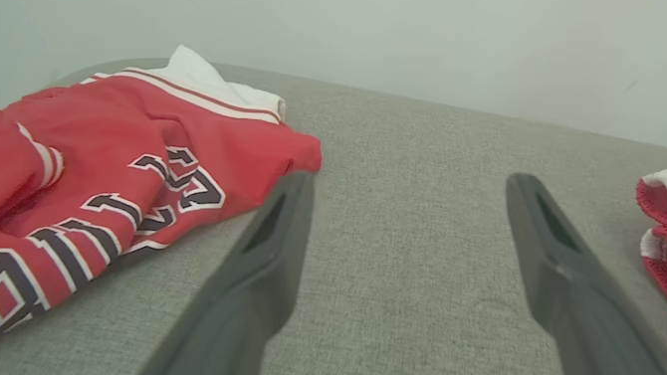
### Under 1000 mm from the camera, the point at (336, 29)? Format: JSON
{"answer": true}

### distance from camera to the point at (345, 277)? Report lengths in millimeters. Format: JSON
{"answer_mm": 238}

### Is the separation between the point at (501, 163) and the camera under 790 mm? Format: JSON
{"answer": true}

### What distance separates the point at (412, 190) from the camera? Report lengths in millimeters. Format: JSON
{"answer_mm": 296}

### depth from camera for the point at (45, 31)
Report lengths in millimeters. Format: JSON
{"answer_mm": 673}

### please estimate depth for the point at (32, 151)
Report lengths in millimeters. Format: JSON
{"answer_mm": 245}

